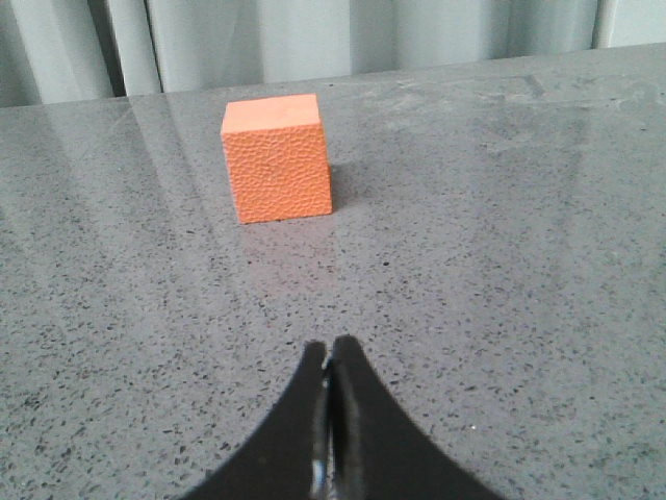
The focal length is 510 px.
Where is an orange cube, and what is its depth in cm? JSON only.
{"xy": [278, 156], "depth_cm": 29.9}
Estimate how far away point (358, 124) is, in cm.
46.8
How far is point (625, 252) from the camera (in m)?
0.259
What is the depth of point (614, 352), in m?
0.202
